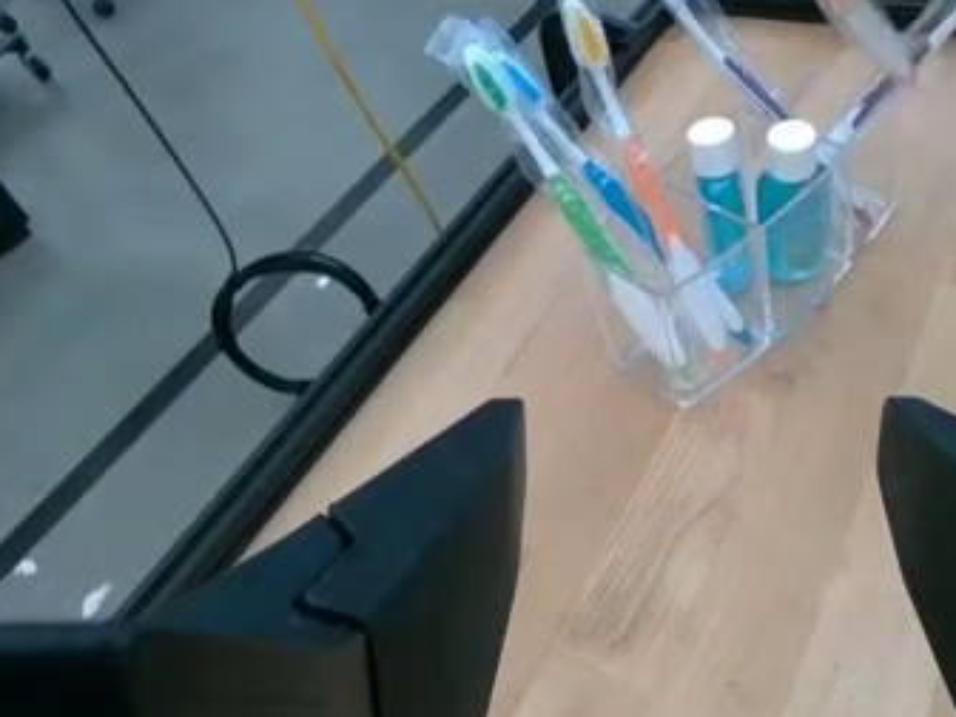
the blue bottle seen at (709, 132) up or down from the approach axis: down
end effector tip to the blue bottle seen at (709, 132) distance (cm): 34
